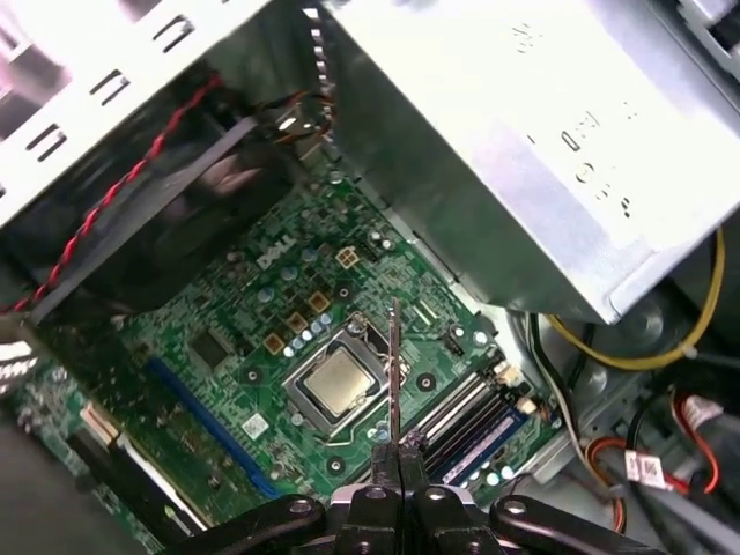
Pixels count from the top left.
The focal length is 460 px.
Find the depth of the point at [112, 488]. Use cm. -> 26.8
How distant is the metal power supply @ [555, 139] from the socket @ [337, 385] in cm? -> 18.6
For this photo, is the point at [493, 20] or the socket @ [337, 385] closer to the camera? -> point at [493, 20]
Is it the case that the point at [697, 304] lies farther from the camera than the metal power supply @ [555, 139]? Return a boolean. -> True
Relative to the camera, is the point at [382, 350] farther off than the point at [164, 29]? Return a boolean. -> True
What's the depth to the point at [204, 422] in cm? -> 26.5
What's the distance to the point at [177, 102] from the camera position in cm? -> 13.4
